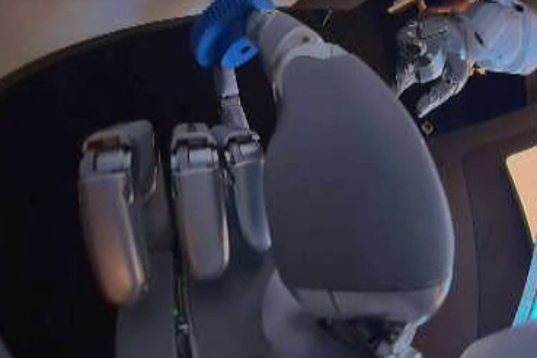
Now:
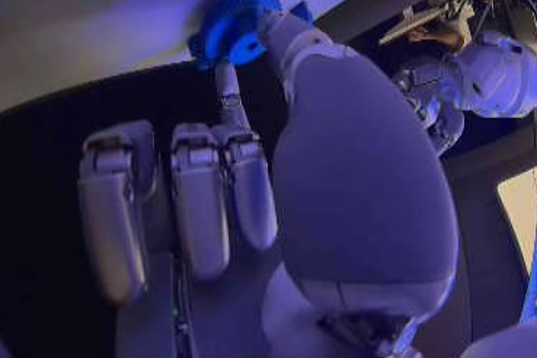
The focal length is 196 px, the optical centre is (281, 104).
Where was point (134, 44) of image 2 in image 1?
out of view
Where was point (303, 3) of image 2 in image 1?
out of view
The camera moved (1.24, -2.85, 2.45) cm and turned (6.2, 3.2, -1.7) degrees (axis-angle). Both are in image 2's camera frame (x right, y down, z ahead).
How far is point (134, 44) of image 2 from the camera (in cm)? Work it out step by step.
Match in image 1: out of view, so can't triangulate
Depth by eye ~ 10.7 cm
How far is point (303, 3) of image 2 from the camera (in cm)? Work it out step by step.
Match in image 1: out of view, so can't triangulate
Depth by eye ~ 18.2 cm
